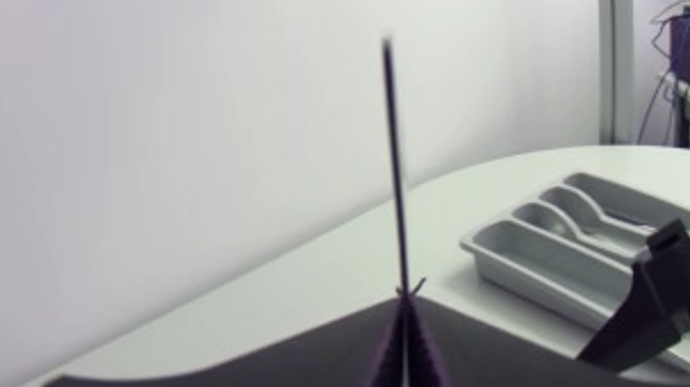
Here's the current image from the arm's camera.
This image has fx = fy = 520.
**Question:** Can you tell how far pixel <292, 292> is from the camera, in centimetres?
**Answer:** Roughly 72.6 cm.

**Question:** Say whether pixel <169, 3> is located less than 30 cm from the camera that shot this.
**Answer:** No

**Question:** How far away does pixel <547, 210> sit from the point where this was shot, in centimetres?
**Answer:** 70.2 cm from the camera.

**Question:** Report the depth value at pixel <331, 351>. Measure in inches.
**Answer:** Approximately 2.8 in.

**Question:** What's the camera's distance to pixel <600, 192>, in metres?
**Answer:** 0.749 m.

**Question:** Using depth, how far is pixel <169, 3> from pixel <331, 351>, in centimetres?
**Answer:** It comes to 67.2 cm.

